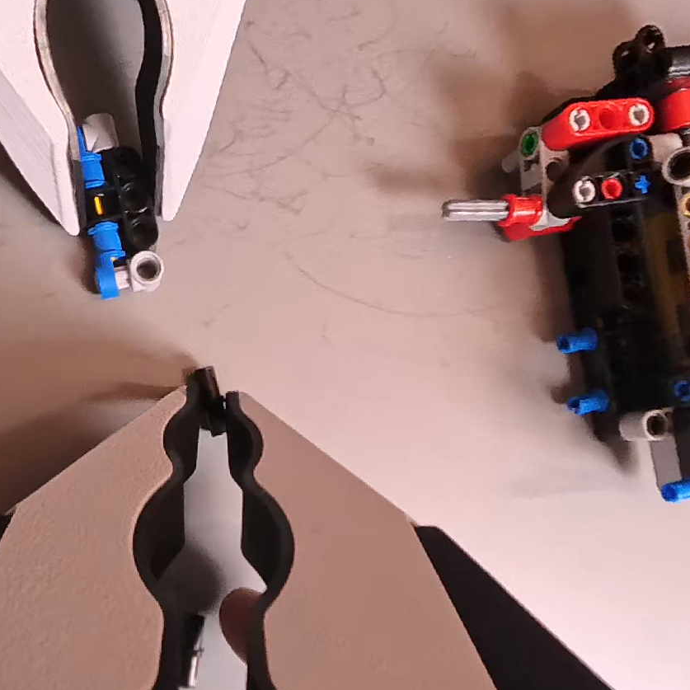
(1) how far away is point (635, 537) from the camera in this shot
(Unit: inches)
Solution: Point (635, 537) appears at a camera distance of 7.5 inches.
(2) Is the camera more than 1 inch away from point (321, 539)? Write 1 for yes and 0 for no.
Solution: 1
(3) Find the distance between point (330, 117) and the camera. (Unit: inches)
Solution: The estimated depth of point (330, 117) from the camera is 7.1 inches.
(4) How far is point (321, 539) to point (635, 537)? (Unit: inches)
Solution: The distance separating point (321, 539) and point (635, 537) is roughly 5.2 inches.
